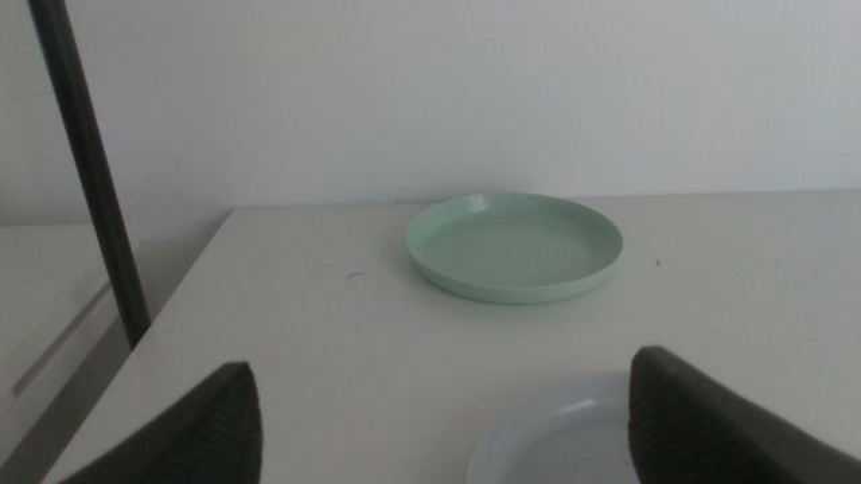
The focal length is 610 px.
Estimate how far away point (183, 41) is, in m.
0.578
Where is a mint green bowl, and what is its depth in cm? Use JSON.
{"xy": [509, 248], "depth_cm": 55.0}
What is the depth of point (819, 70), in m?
0.594
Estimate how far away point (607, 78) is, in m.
0.606
